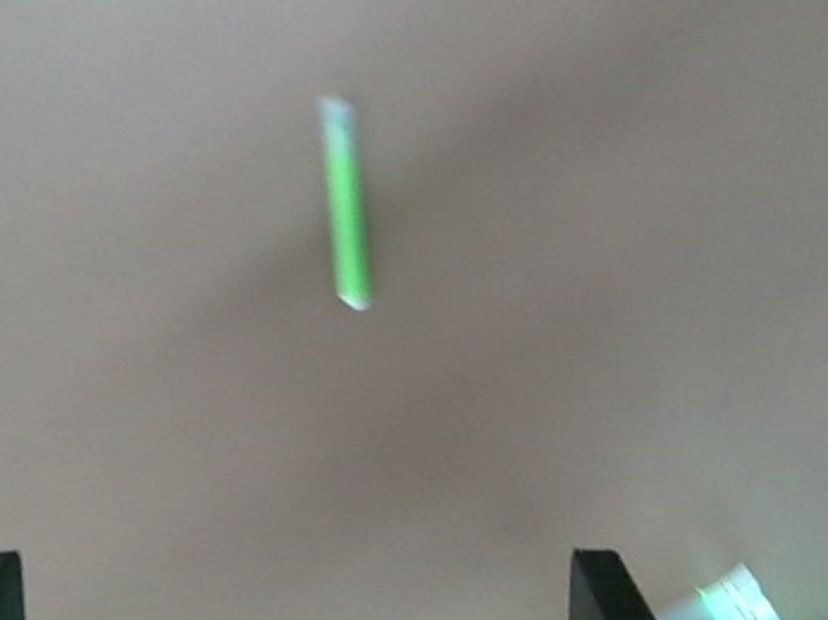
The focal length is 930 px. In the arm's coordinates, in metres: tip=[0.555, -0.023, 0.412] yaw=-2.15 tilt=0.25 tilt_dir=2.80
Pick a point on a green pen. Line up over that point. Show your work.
Green pen: pixel (337, 115)
Where the gripper would land: (298, 102)
Offset right in the picture ≈ 0.024 m
Offset up in the picture ≈ -0.007 m
Picture right, in the arm's axes = (cos(yaw), sin(yaw)) = (cos(-2.15), sin(-2.15)) = (-0.547, -0.837)
Picture up, in the arm's axes = (-sin(yaw), cos(yaw)) = (0.837, -0.547)
Move = offset right * picture right + offset up * picture up = 0.024 * (-0.547, -0.837) + (-0.007) * (0.837, -0.547) = (-0.019, -0.016) m
Goal = tip + move = (0.555, -0.023) + (-0.019, -0.016) = (0.536, -0.039) m
Length of the move = sqrt((-0.019)^2 + (-0.016)^2) = 0.025 m
Lined up already (within 0.02 m)? 0.025 >= 0.02, so no
